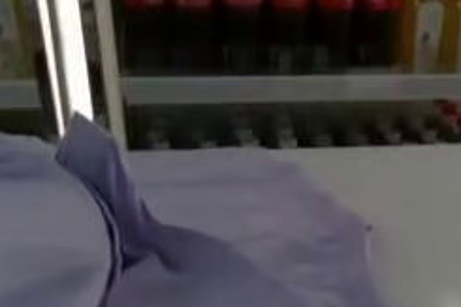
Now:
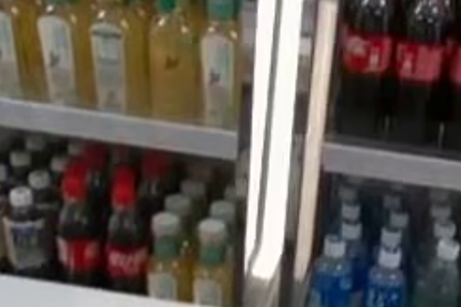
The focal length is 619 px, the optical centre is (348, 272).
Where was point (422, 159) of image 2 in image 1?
[214, 77]
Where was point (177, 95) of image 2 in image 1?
out of view
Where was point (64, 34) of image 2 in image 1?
out of view
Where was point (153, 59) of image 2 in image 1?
out of view
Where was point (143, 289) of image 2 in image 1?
out of view
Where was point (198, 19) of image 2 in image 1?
out of view
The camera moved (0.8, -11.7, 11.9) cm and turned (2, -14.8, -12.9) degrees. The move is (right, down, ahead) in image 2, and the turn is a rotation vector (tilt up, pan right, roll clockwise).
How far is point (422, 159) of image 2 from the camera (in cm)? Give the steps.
Match in image 1: (214, 77)
Lens distortion: small
With the camera's turn undone = (214, 77) rotated by (-2, 14.8, 12.9) degrees = (418, 96)
Shift in y = 96 - 159 = -63 px
Pixels from centre = 96 - 272 = -176 px
Depth = (focal length · move down - pixels from centre · move ahead) / shift = (619 · (-11.7) - (-176) · 11.9) / (-63) = (-7242.3 - (-2094.4)) / (-63) = -5147.9 / (-63) = 81.7 cm
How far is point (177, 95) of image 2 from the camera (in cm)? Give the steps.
Match in image 1: out of view, so can't triangulate
Estimated depth ≈ 84.3 cm
